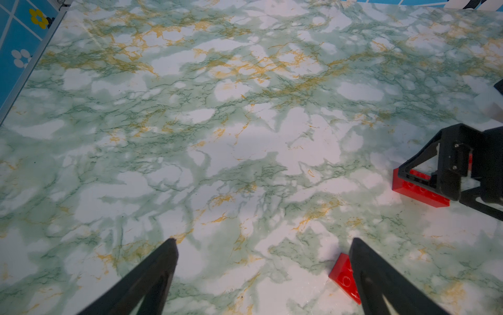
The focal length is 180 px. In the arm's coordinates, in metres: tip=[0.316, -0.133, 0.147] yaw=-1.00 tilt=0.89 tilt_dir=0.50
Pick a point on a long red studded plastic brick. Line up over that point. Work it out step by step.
Long red studded plastic brick: at (341, 273)
Where the gripper would land: (249, 238)
Offset right in the picture ≈ 0.102 m
Offset up in the picture ≈ -0.033 m
Picture right, in the arm's axes = (cos(yaw), sin(yaw)) = (cos(-1.00), sin(-1.00)) = (0.540, -0.841)
Picture up, in the arm's axes = (-sin(yaw), cos(yaw)) = (0.841, 0.540)
Move = offset right * picture right + offset up * picture up = 0.102 * (0.540, -0.841) + (-0.033) * (0.841, 0.540) = (0.027, -0.104) m
New position = tip + move = (0.316, -0.133) + (0.027, -0.104) = (0.343, -0.237) m
Distance to move = sqrt(0.027^2 + (-0.104)^2) = 0.107 m
Already lined up (within 0.02 m)? 0.107 >= 0.02, so no
